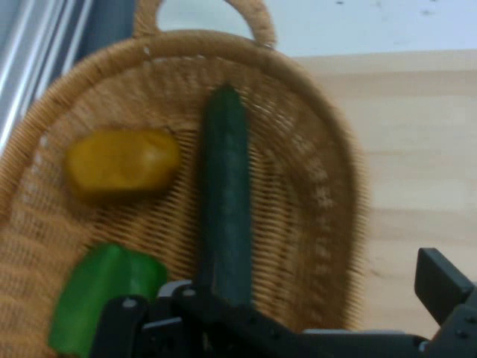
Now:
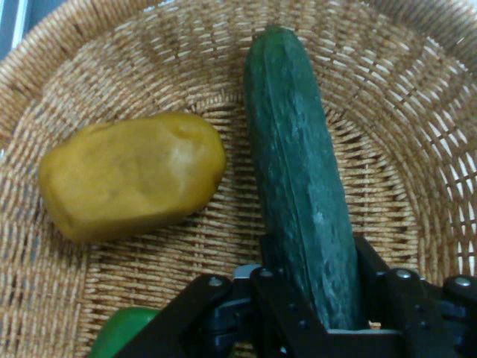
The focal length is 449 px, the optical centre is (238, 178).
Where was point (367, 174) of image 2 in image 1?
[273, 185]
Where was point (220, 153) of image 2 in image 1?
[177, 158]
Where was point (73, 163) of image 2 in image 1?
[84, 152]
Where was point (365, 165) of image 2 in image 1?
[273, 179]
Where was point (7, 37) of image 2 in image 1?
[58, 61]
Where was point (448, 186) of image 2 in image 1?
[317, 198]
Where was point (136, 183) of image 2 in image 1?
[120, 169]
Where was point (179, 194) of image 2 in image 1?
[145, 179]
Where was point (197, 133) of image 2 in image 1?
[163, 143]
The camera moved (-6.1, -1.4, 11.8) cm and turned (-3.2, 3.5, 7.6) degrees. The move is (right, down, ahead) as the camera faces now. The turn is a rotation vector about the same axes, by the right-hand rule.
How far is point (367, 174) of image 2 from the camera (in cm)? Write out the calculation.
Match in image 1: (273, 185)
Lens distortion: small
Without the rotation = (273, 185) rotated by (3.2, -3.5, -7.6) degrees = (245, 157)
Parallax in x = 245 - 367 = -122 px
Pixels from centre = 245 - 238 = 7 px
Depth = (focal length * move right - pixels from centre * move ahead) / parallax = (449 * (-6.1) - 7 * 11.8) / (-122) = (-2738.9 - 82.6) / (-122) = -2821.5 / (-122) = 23.1 cm
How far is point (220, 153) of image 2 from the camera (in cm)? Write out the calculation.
Match in image 1: (177, 158)
Lens distortion: small
Without the rotation = (177, 158) rotated by (3.2, -3.5, -7.6) degrees = (145, 143)
Parallax in x = 145 - 220 = -75 px
Pixels from centre = 145 - 238 = -93 px
Depth = (focal length * move right - pixels from centre * move ahead) / parallax = (449 * (-6.1) - (-93) * 11.8) / (-75) = (-2738.9 - (-1097.4)) / (-75) = -1641.5 / (-75) = 21.9 cm
